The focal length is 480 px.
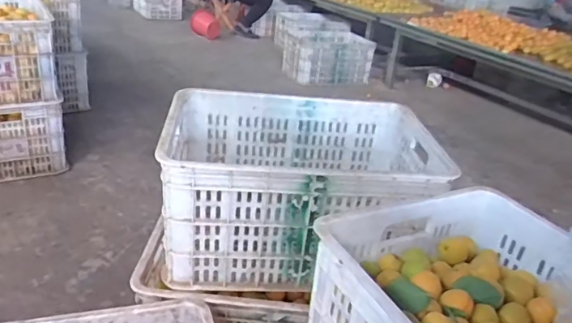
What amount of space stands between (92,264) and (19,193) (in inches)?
18.61

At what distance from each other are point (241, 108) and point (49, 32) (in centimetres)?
85.2

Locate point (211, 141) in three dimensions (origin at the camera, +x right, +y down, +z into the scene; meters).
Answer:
(-0.173, -0.046, 1.128)

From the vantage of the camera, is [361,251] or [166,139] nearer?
[361,251]

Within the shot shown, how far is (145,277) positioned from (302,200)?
38.7cm

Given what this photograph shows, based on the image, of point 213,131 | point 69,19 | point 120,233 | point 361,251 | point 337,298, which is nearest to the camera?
point 337,298

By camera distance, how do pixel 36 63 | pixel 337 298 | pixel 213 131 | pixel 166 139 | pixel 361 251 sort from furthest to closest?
pixel 36 63 > pixel 213 131 > pixel 166 139 > pixel 361 251 > pixel 337 298

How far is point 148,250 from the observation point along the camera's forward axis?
994mm

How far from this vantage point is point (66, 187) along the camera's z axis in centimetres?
167.0

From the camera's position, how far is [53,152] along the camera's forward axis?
1.732m

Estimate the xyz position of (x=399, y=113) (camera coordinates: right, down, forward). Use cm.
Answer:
(26.9, -11.4, 114.5)

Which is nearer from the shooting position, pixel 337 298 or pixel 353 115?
pixel 337 298

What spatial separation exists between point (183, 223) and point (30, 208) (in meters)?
0.933

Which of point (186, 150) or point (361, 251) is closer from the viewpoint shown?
point (361, 251)

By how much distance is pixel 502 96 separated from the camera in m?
2.602

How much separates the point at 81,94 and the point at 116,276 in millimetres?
1307

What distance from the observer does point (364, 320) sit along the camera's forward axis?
595 millimetres

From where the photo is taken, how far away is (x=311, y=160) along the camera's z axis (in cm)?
119.0

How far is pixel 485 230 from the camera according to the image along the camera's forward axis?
82.5 cm

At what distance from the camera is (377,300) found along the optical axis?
542 mm

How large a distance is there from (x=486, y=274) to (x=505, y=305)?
0.069 m

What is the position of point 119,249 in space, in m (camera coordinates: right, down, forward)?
(-0.482, 0.255, 1.402)

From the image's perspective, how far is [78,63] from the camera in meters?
2.238
